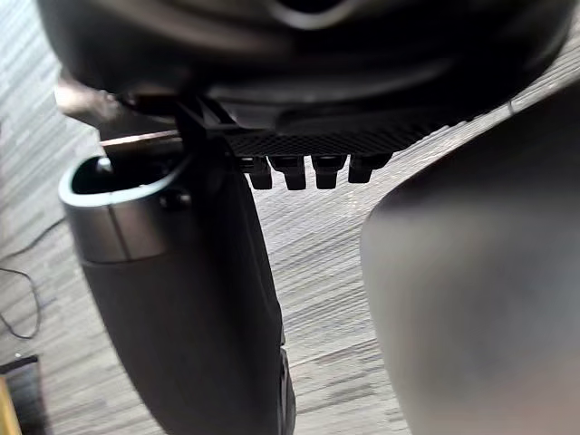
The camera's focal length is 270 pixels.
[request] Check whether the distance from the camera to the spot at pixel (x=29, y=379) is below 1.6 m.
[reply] yes
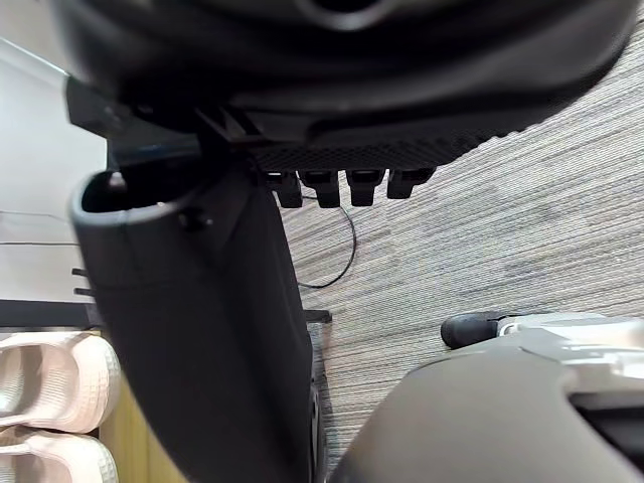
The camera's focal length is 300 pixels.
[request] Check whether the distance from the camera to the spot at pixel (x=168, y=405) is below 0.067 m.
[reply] yes
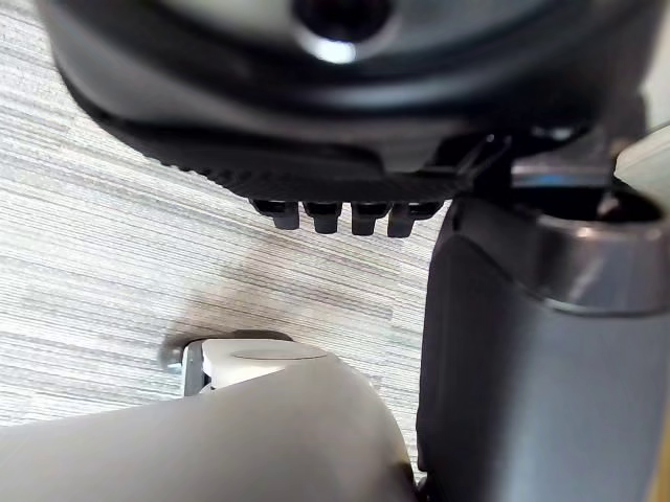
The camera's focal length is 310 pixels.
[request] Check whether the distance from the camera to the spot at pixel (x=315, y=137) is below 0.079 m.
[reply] yes
